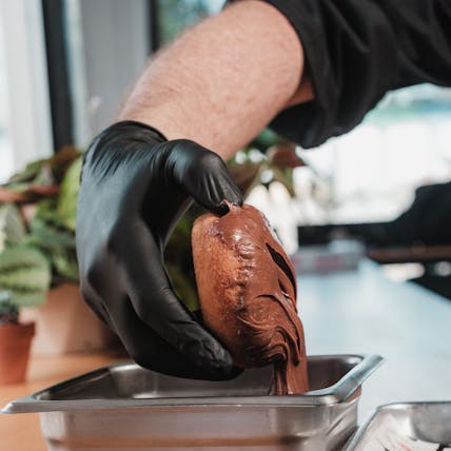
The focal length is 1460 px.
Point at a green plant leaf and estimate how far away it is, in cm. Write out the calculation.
Pixel: (70, 195)
Edges: (64, 227), (77, 157)
Apparent span = sqrt((77 - 64)^2 + (227 - 157)^2) = 71 px
Real span: about 6.8 cm
Depth = focal length * real span / apparent span = 1460 * 6.8 / 71 = 139.8 cm
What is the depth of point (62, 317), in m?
1.48
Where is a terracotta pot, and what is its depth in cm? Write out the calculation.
Pixel: (67, 324)
Edges: (24, 308), (115, 344)
Apparent span = sqrt((115 - 24)^2 + (344 - 308)^2) = 98 px
Real span: about 9.9 cm
Depth = focal length * real span / apparent span = 1460 * 9.9 / 98 = 147.5 cm
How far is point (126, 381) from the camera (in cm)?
87.9
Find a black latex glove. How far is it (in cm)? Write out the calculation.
Pixel: (138, 241)
Edges: (132, 121), (161, 372)
Apparent span = sqrt((161 - 132)^2 + (372 - 121)^2) = 253 px
Real span: about 13.5 cm
Depth = focal length * real span / apparent span = 1460 * 13.5 / 253 = 77.9 cm
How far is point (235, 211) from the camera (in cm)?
74.0
